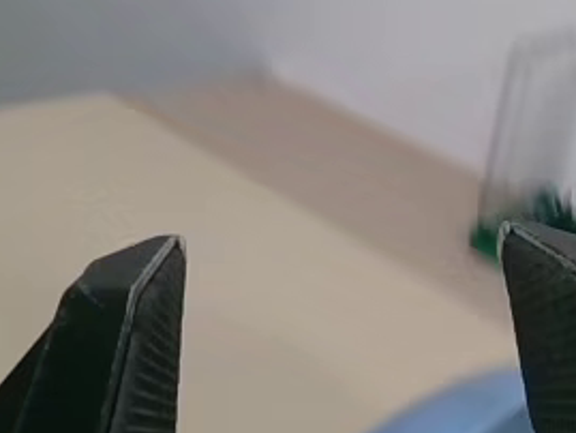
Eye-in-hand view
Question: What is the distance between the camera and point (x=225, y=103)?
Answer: 869 mm

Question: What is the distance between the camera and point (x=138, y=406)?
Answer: 71 mm

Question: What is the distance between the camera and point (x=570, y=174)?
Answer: 702 mm

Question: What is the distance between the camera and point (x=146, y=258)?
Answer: 86 mm

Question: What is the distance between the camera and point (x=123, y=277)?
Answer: 80 mm

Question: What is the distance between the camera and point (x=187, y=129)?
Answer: 804 mm

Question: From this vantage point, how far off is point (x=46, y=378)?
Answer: 68 mm

